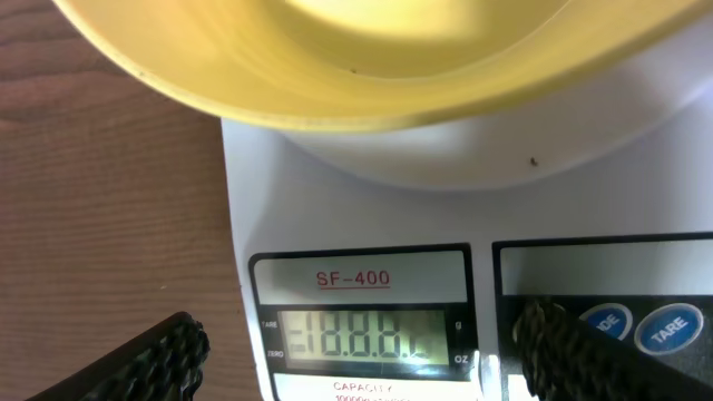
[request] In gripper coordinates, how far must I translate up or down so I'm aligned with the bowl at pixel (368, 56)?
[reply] 6.5 cm up
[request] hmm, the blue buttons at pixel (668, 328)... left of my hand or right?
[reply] right
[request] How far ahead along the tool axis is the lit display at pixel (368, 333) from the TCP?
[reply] approx. 1.0 cm
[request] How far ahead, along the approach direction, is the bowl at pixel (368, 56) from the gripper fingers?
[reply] approx. 2.2 cm
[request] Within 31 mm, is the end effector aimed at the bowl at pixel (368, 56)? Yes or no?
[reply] no
